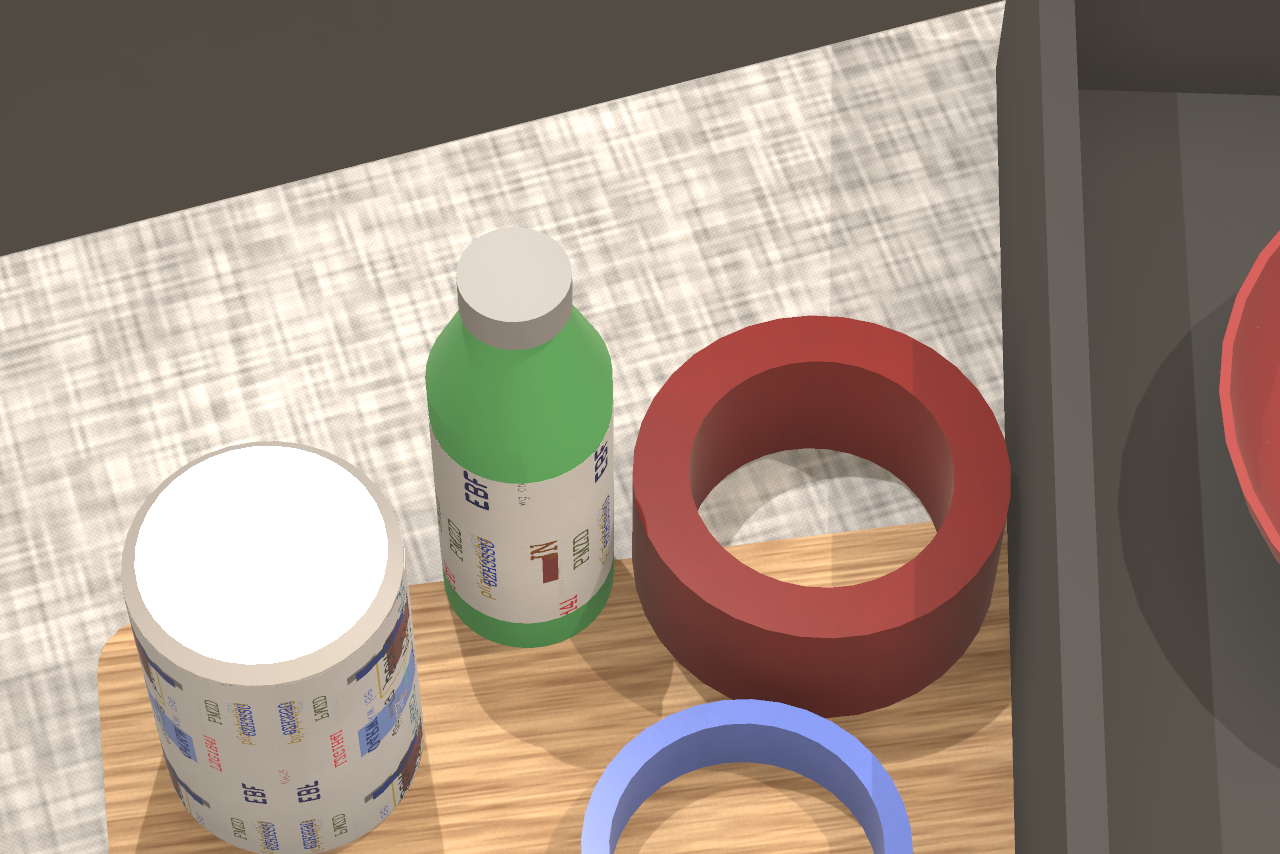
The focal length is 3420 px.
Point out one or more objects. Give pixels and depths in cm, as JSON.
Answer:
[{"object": "can", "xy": [277, 645], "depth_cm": 87.6}]

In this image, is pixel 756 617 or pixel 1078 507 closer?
pixel 1078 507

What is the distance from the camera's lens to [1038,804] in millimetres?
906

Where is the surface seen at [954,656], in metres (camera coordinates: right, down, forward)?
(0.091, 0.067, 0.994)

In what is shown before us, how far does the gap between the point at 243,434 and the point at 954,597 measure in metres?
0.231

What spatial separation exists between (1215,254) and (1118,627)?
140 mm

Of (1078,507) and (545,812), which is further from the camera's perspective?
(545,812)

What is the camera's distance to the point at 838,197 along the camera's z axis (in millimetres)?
1091

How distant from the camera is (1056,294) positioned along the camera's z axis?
3.028 feet

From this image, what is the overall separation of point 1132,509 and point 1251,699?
0.071 meters

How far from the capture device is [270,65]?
2.102 metres

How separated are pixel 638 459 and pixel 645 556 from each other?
28 millimetres

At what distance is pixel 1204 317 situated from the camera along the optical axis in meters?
1.060

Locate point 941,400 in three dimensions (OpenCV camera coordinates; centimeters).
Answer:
(8.7, -0.8, 99.0)

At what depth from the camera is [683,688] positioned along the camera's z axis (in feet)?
3.260

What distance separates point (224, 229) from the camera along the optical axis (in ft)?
3.556

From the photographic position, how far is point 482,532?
94.9cm

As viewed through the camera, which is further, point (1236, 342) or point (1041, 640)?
point (1236, 342)
